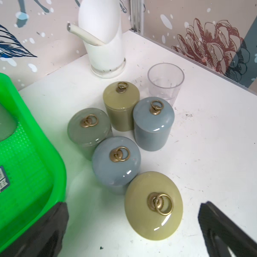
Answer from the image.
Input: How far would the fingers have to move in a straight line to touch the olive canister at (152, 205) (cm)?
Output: Roughly 10.4 cm.
